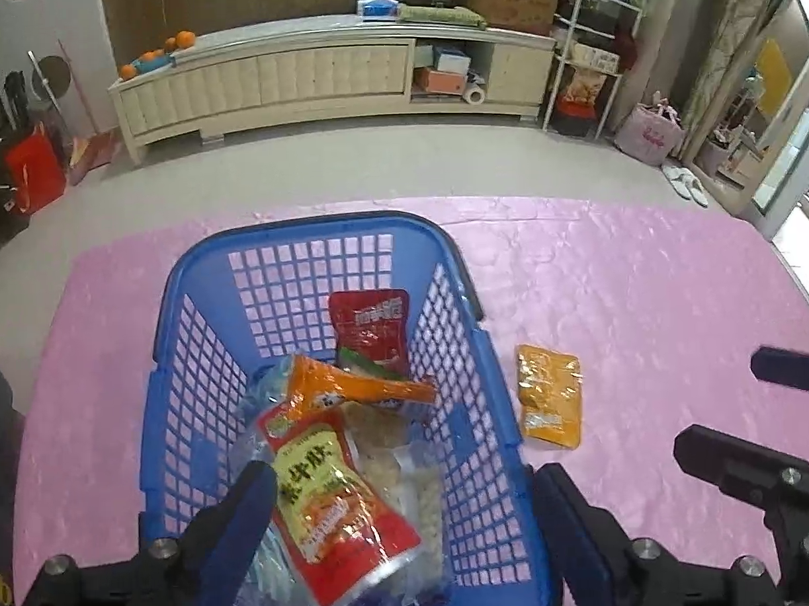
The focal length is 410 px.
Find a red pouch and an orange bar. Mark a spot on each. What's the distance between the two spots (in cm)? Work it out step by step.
Red pouch: pixel (373, 327), depth ≈ 29.2 cm
Orange bar: pixel (360, 384), depth ≈ 24.2 cm
Offset in the image plane ≈ 3.8 cm
Depth offset = 29.2 − 24.2 = 5.0 cm
Distance = √(offset in the image plane² + depth offset²) = √(3.8² + 5.0²) = 6.3 cm
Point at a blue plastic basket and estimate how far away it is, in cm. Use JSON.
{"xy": [168, 377], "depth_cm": 18.9}
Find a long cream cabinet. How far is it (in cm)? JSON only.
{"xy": [330, 79], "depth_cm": 121.9}
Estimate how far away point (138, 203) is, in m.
1.13
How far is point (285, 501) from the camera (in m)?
0.21
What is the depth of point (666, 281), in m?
0.43
